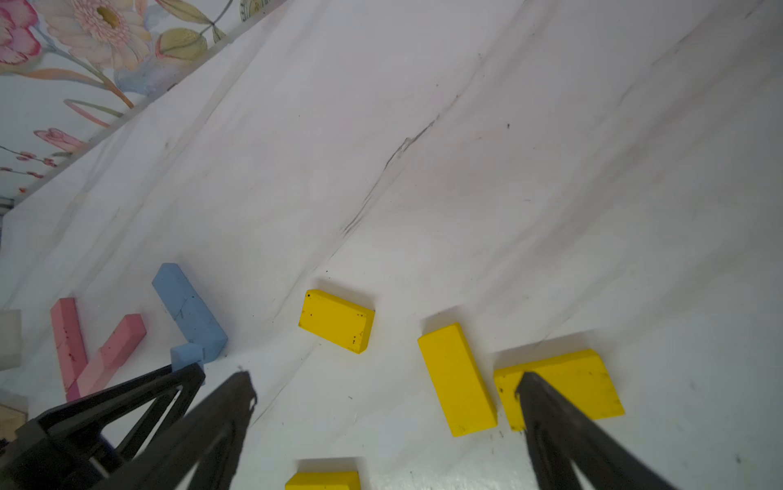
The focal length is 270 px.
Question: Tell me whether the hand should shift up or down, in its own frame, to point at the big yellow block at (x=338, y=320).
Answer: Down.

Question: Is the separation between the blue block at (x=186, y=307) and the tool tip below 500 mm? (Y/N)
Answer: Y.

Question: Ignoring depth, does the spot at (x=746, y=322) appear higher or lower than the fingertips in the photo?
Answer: Higher.

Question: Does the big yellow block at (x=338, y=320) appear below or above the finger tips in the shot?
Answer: Above.

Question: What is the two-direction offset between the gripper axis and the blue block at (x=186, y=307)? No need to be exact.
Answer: Left 209 mm, down 104 mm.

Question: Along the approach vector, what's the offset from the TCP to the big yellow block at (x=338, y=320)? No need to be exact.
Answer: Approximately 107 mm.

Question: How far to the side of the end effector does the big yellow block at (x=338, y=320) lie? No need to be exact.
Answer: Left 37 mm.

